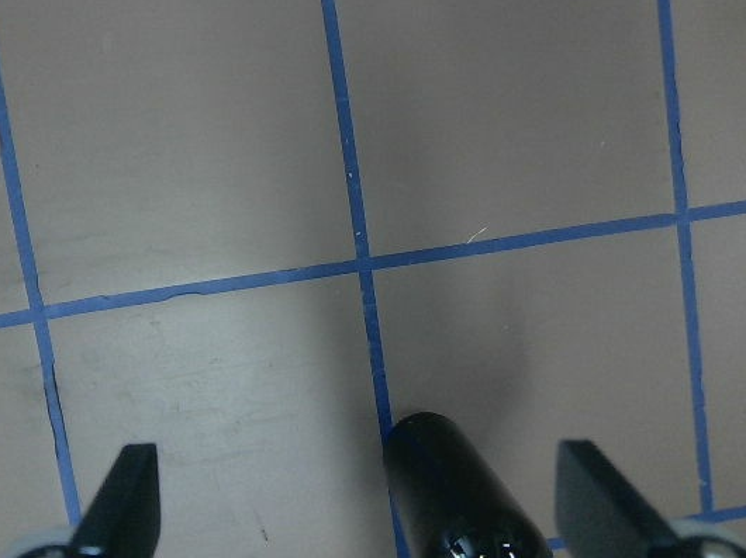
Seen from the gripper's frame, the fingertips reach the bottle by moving 73 millimetres to the right, 120 millimetres down and 183 millimetres forward.
